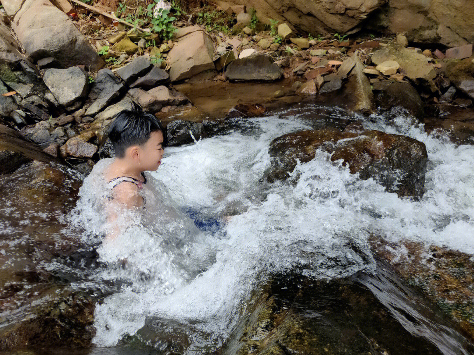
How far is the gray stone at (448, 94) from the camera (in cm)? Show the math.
Endpoints: (455, 87), (441, 102)
Physical span: about 36.3 cm
Span in pixels = sqrt((455 - 441)^2 + (102 - 87)^2) = 21 px
Focal length: about 320 px
Distance from the camera = focal length * physical span / span in pixels = 320 * 36.3 / 21 = 553.1 cm
